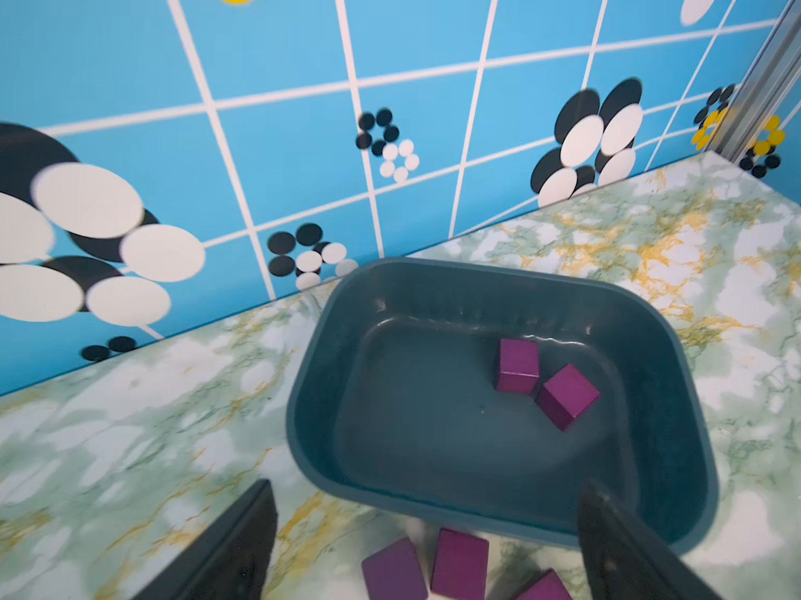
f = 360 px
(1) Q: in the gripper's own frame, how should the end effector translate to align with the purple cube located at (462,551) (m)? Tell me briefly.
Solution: The offset is 0.025 m right and 0.124 m down.
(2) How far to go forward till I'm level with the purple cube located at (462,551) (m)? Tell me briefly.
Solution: Still 0.057 m.
